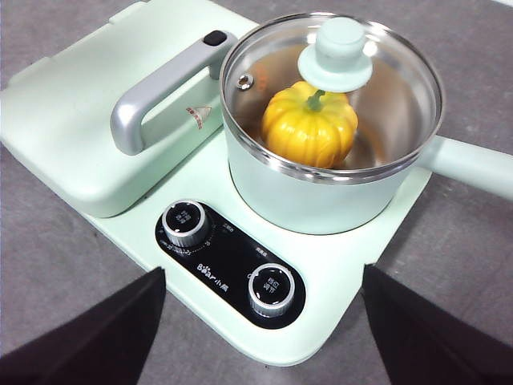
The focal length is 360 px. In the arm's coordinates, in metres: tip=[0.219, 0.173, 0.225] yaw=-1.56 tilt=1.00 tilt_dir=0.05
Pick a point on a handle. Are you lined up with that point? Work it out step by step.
Handle: pixel (209, 51)
Where the gripper would land if it went straight down: (271, 365)
Gap right in the image: about -0.051 m
Gap up in the image: about 0.225 m
Image right, in the arm's axes = (cos(yaw), sin(yaw)) = (cos(-1.56), sin(-1.56)) = (0.011, -1.000)
Image up, in the arm's axes = (-sin(yaw), cos(yaw)) = (1.000, 0.011)
Move = gap right * image right + gap up * image up = -0.051 * (0.011, -1.000) + 0.225 * (1.000, 0.011) = (0.224, 0.053) m
Goal = tip + move = (0.219, 0.173) + (0.224, 0.053) = (0.443, 0.226) m
Length of the move = sqrt(0.224^2 + 0.053^2) = 0.230 m
Lined up (within 0.02 m)? 0.230 >= 0.02, so no
